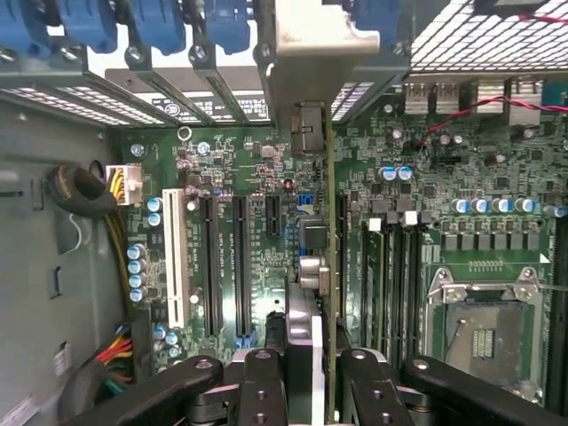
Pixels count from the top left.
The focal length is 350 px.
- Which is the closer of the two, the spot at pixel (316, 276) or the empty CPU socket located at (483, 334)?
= spot at pixel (316, 276)
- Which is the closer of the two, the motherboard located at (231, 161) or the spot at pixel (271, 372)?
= spot at pixel (271, 372)
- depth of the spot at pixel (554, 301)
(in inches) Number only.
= 8.8
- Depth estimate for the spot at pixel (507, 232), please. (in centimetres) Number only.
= 22.1
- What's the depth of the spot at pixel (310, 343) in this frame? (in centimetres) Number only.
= 11.1
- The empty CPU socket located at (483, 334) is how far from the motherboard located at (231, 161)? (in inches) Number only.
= 7.8
